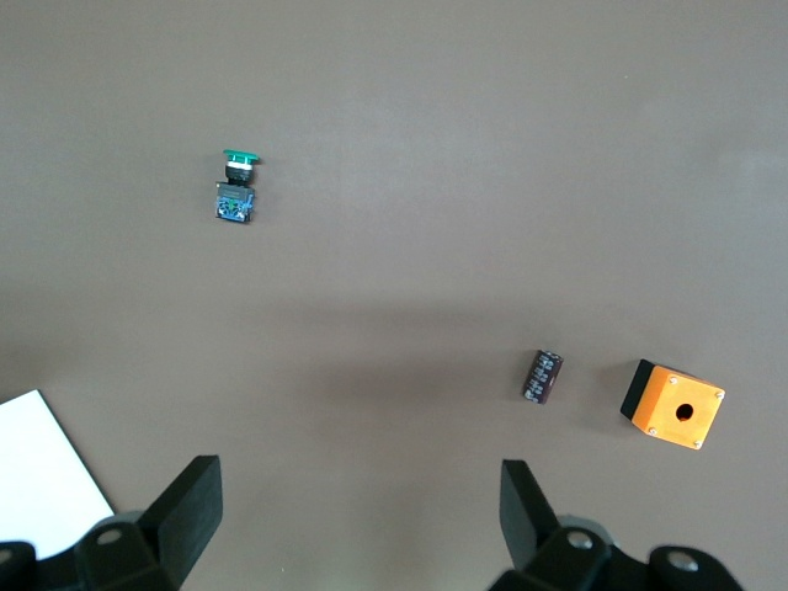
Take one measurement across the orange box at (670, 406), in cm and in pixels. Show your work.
Physical size: about 8.1 cm
Edge pixels: (658, 437), (684, 373)
Apparent size = sqrt((684 - 658)^2 + (437 - 373)^2) = 69 px
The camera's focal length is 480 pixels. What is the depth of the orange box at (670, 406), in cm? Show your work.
Distance = focal length * physical size / apparent size = 480 * 8.1 / 69 = 56.3 cm
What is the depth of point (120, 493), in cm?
62.8
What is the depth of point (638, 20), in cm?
53.7
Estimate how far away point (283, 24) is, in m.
0.534
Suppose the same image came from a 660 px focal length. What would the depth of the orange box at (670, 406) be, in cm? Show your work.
Distance = focal length * physical size / apparent size = 660 * 8.1 / 69 = 77.5 cm
